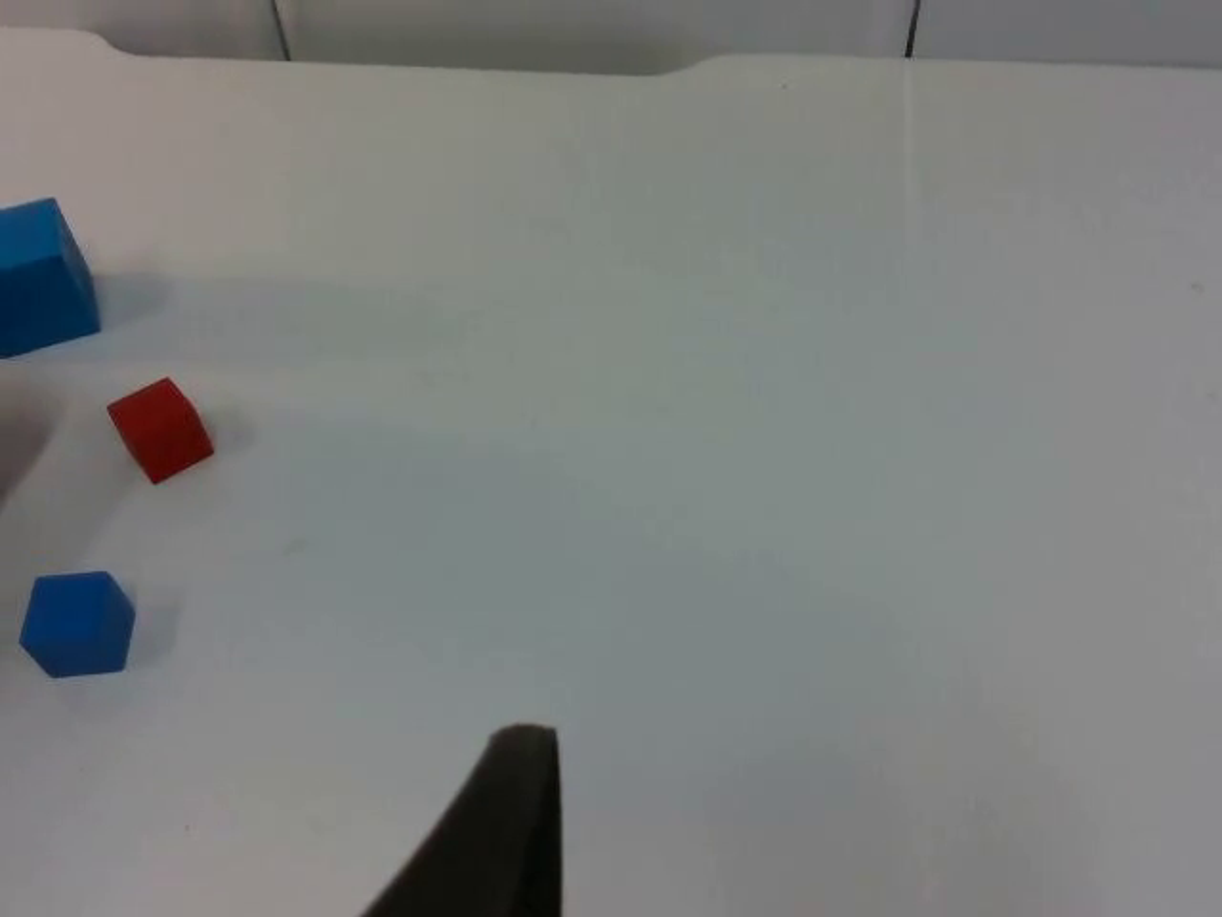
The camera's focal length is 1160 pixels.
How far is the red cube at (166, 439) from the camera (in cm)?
49.5
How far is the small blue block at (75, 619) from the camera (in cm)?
44.2
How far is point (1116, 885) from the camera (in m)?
0.385
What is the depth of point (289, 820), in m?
0.411
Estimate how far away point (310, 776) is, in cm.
42.1
